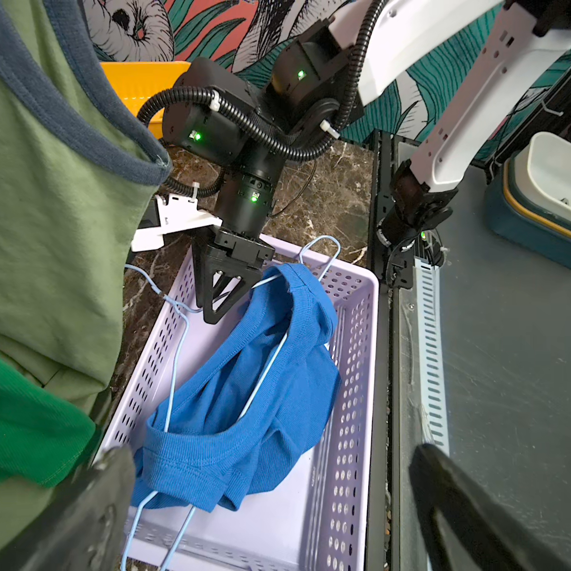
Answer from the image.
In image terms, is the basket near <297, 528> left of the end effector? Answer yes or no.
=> no
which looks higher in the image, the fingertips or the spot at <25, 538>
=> the fingertips
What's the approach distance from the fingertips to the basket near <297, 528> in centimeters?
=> about 13.8 centimetres
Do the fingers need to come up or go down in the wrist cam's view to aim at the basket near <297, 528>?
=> down
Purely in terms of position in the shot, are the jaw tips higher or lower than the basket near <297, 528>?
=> higher
